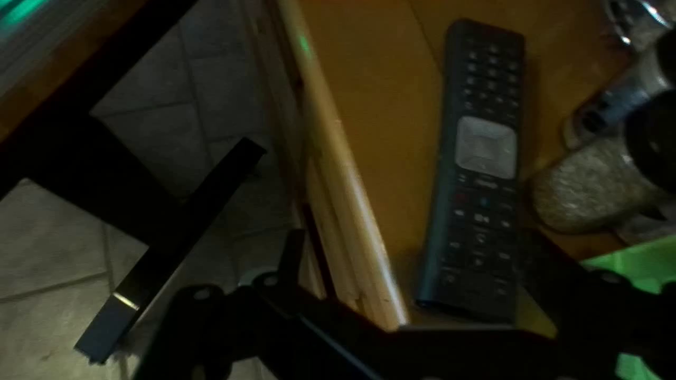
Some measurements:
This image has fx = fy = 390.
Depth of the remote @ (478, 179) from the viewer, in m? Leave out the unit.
0.227
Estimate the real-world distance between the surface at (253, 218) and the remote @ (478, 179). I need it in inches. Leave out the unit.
33.9
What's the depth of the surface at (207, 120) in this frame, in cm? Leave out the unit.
108.9
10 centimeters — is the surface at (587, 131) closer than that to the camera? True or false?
false
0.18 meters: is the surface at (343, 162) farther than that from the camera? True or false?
true
